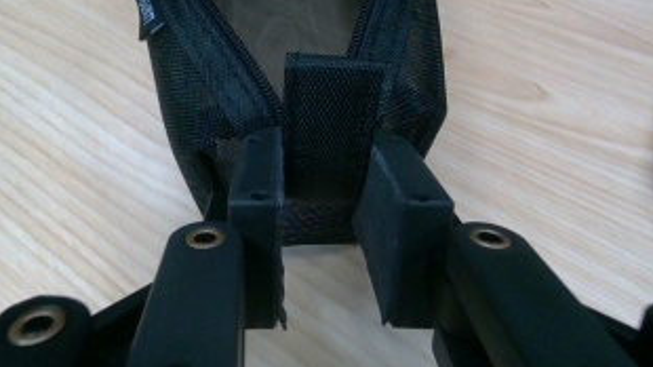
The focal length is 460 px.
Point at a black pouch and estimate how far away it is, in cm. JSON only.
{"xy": [289, 28], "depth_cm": 21.9}
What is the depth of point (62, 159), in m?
0.18
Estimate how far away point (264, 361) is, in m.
0.13
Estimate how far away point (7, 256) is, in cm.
15.3
